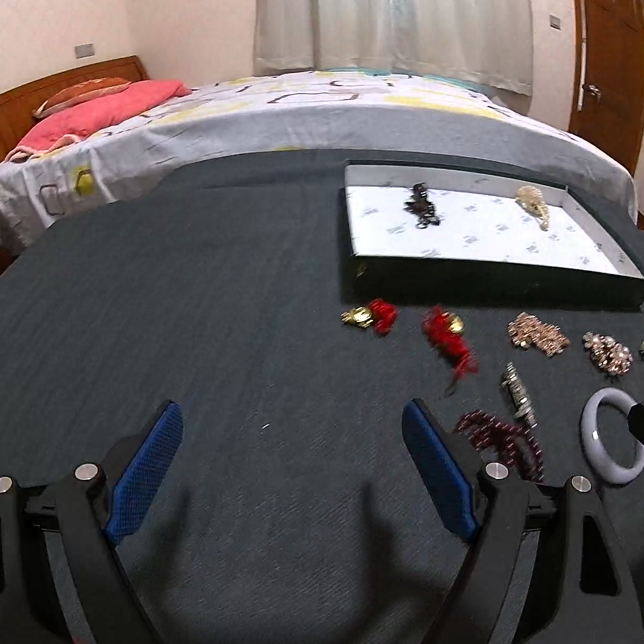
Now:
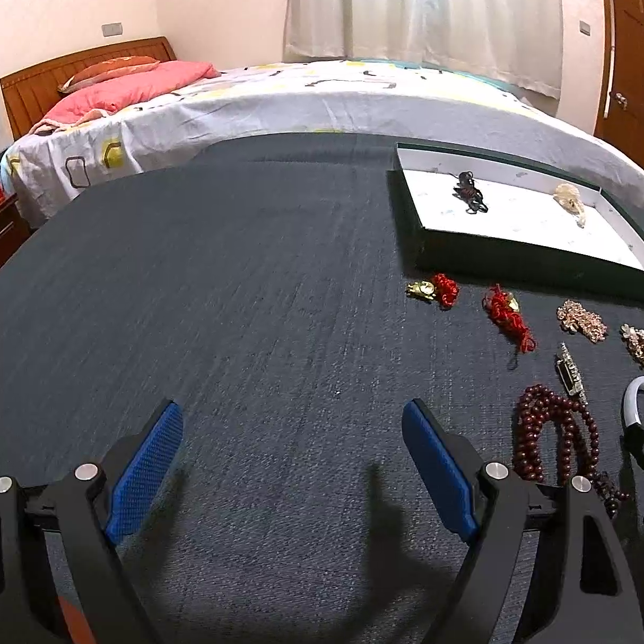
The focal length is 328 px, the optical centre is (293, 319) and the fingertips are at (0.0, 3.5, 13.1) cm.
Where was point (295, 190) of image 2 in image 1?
[245, 217]
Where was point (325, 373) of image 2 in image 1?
[253, 408]
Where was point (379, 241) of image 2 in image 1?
[319, 268]
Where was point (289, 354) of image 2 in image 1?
[223, 389]
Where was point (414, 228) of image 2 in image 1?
[349, 254]
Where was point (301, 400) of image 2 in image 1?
[234, 435]
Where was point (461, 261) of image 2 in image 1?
[401, 284]
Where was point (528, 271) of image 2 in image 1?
[476, 287]
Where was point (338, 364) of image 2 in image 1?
[266, 398]
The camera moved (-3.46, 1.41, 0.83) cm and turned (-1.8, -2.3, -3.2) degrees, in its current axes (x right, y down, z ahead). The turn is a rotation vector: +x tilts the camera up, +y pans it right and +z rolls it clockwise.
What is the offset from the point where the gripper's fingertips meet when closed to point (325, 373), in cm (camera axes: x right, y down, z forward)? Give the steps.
Match in image 1: (253, 408)
Lens distortion: small
Without the rotation = (253, 408) rotated by (1.8, 2.3, 3.2) degrees = (262, 395)
Disparity in x = 262 - 325 = -63 px
Pixels from centre = 262 - 293 = -31 px
Depth = (focal length · move right - pixels from centre · move ahead) / disparity = (328 · (-3.46) - (-31) · 0.83) / (-63) = (-1134.88 - (-25.73)) / (-63) = -1109.15 / (-63) = 17.6 cm
Right of the camera = (x - centre x) · depth / focal length = (325 - 293) · 17.6 / 328 = 1.7 cm
Down from the camera = (y - centre y) · depth / focal length = (373 - 319) · 17.6 / 328 = 2.9 cm
Offset = (right, down, depth) - fingertips = (1.7, 2.9, 17.6) - (0.0, 3.5, 13.1) = (1.7, -0.6, 4.5) cm
Between the fingers? no
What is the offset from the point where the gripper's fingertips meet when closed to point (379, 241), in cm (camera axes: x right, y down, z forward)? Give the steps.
Match in image 1: (319, 268)
Lens distortion: too large to triangulate
Depth ≈ 25.7 cm
Right of the camera ≈ 7.0 cm
Down from the camera ≈ -6.4 cm
Offset = (right, down, depth) - fingertips = (7.0, -6.4, 25.7) - (0.0, 3.5, 13.1) = (7.0, -9.9, 12.6) cm
Between the fingers? no
